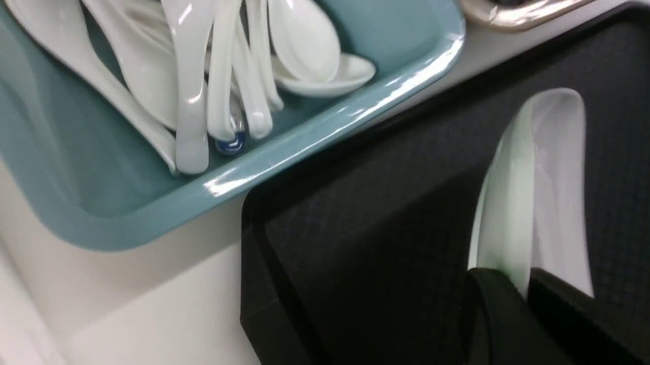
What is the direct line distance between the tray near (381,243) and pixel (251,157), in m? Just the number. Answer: 0.132
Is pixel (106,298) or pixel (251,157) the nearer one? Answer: pixel (251,157)
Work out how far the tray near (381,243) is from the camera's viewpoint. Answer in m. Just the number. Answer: 0.302
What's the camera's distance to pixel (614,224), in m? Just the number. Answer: 0.341
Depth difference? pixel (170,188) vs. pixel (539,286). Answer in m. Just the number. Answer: 0.175
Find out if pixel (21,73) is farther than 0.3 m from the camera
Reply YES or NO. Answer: NO
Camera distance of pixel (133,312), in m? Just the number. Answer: 0.266
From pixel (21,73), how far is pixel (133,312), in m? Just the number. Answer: 0.142
